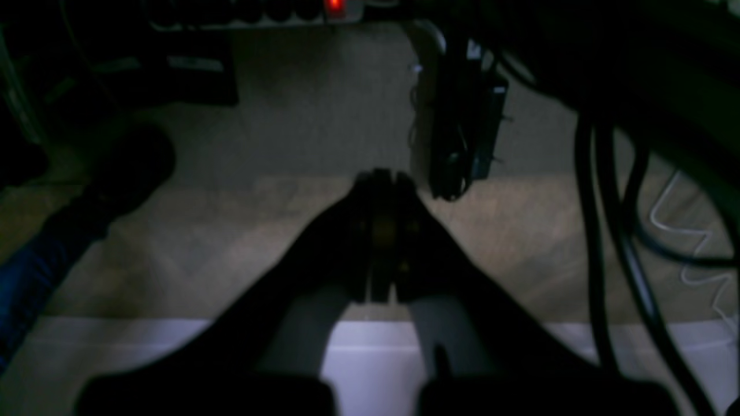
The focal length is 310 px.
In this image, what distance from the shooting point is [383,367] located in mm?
1005

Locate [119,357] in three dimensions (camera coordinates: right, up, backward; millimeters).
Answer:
(-777, -444, -937)

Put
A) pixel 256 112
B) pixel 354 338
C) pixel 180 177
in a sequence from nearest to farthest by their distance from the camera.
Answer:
pixel 256 112
pixel 180 177
pixel 354 338

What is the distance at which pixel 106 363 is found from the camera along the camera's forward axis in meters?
0.926

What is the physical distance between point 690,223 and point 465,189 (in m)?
0.663

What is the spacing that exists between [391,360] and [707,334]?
110.1 centimetres

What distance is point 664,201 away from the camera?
30.69 inches

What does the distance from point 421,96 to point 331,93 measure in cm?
17.0

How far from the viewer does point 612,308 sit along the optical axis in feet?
3.370

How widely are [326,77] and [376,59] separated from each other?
0.095 m

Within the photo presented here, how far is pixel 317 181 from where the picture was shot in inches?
28.14

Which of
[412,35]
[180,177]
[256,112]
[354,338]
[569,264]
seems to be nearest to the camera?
[412,35]

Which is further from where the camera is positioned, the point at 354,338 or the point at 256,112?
the point at 354,338

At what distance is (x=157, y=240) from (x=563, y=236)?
1.063m

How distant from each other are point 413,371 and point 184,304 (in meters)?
0.750

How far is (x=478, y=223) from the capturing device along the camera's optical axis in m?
0.800

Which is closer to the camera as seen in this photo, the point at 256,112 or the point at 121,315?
the point at 256,112

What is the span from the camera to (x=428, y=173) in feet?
2.270

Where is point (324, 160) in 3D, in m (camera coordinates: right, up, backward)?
(-0.113, 0.110, -0.681)

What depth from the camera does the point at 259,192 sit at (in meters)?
0.735

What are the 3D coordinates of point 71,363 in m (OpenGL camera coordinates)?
(-0.909, -0.456, -0.919)

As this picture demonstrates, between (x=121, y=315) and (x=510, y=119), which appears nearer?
(x=510, y=119)

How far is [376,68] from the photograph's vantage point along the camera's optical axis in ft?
1.852
